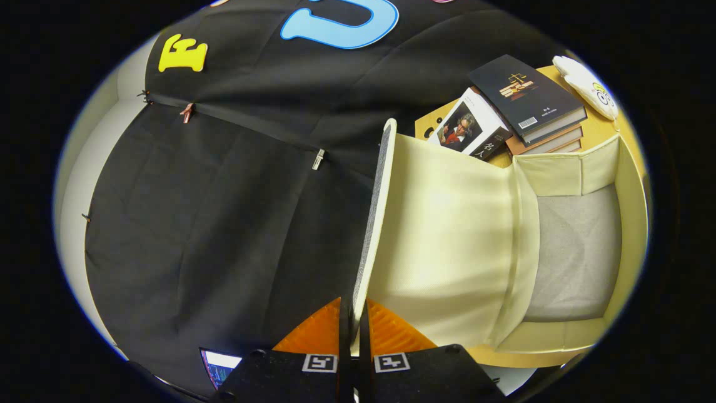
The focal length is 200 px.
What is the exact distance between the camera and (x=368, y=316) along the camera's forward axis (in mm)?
107

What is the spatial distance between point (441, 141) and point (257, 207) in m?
0.69

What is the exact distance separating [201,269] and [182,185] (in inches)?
14.72

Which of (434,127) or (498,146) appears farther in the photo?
(434,127)

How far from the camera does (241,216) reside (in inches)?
27.05

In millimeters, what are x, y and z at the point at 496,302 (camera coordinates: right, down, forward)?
(169, 135, 176)

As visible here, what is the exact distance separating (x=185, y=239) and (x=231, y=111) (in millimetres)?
616

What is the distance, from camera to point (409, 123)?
2.555ft

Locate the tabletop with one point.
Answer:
(628,131)

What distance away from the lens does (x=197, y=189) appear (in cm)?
60.9

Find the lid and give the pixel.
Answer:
(434, 234)

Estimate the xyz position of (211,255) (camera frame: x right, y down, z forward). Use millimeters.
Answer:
(-539, 215, 589)

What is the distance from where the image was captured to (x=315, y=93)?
0.65 meters

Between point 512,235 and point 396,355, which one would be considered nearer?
point 396,355

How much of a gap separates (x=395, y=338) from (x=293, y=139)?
0.92 metres

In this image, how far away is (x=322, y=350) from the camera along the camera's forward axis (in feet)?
0.23

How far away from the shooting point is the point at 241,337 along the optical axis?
536 millimetres

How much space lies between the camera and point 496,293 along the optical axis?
179 mm

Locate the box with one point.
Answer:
(631, 190)
